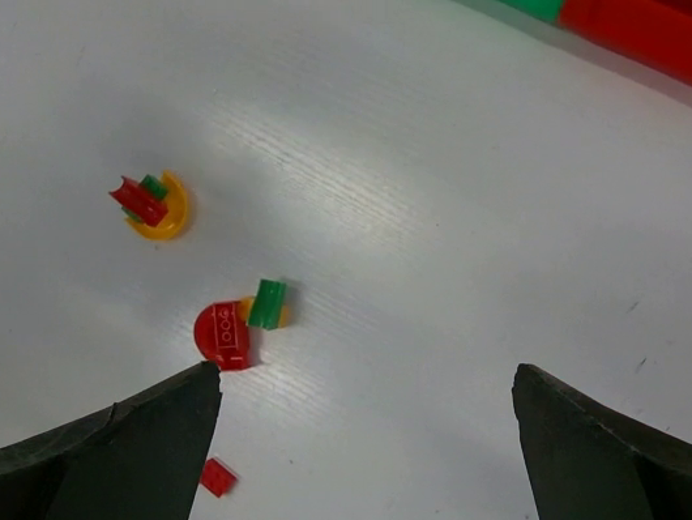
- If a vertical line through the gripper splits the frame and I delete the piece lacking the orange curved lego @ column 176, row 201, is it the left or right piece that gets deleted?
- right
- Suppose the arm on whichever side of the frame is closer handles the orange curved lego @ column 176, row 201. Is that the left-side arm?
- yes
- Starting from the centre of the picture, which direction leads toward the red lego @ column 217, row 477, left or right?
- left
